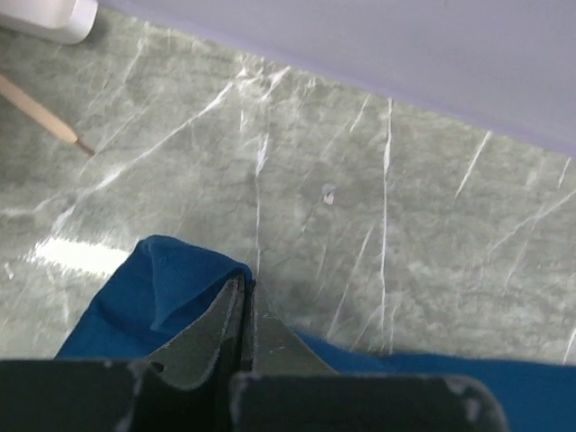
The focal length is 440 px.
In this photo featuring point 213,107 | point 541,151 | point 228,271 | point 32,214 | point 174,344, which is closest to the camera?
point 174,344

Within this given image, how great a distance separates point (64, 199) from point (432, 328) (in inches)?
11.22

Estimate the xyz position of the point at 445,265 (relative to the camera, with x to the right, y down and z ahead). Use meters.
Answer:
(0.124, 0.039, 0.349)

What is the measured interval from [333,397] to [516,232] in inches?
15.13

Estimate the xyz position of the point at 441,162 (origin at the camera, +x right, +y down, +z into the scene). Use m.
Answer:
(0.123, -0.043, 0.359)

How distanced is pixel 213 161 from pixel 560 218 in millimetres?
296

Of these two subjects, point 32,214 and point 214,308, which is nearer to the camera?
point 214,308

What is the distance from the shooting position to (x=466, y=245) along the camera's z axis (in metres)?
0.355

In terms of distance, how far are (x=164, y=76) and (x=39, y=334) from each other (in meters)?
0.196

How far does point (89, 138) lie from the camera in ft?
0.967

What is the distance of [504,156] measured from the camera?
0.375 metres

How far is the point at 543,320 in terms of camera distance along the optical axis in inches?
14.33

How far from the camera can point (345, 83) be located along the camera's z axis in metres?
0.348

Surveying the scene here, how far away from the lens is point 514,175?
0.375 meters

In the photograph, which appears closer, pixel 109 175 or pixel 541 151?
pixel 109 175

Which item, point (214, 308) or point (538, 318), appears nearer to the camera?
point (214, 308)

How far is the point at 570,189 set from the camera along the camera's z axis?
1.271 ft

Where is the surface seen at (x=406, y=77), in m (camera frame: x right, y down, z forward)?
(0.089, -0.103, 0.336)

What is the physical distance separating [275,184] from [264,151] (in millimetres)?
26

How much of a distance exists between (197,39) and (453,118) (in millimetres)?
213

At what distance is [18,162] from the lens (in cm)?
28.1

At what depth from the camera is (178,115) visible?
1.023 ft

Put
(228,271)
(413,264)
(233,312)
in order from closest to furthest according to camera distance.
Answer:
(233,312) → (228,271) → (413,264)
